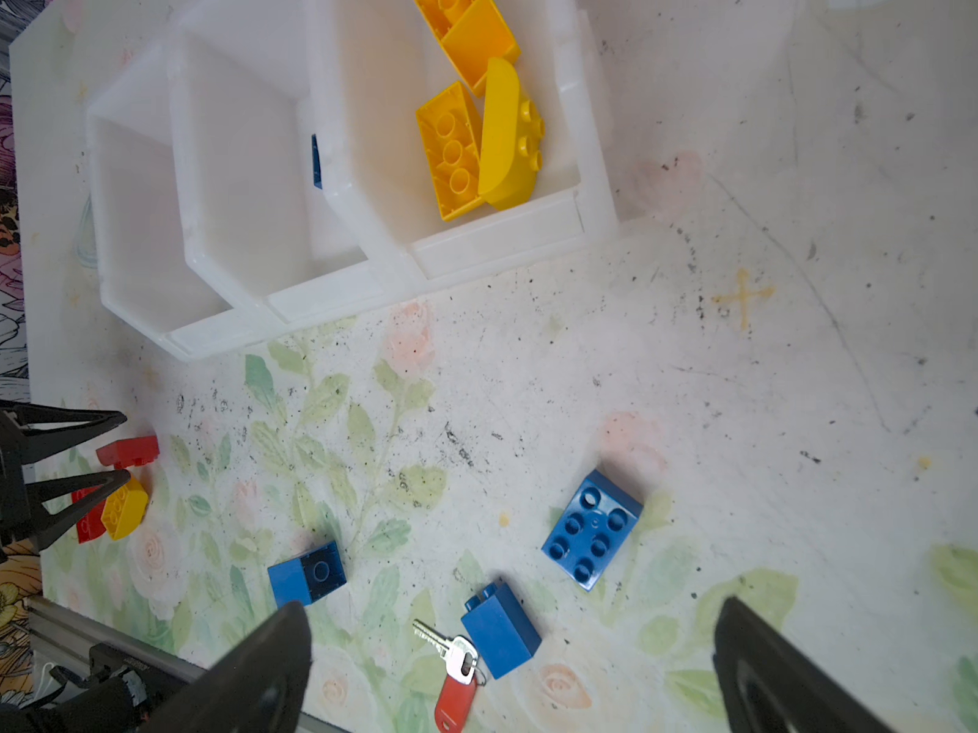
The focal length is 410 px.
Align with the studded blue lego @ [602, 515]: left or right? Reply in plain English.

right

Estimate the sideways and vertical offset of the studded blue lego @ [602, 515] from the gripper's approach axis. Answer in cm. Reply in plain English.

It's 4.4cm to the right and 6.2cm down in the gripper's frame.

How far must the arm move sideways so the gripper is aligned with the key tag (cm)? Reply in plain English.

3.8cm to the left, more or less.

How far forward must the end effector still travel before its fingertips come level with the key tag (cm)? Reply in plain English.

9.1cm ahead.

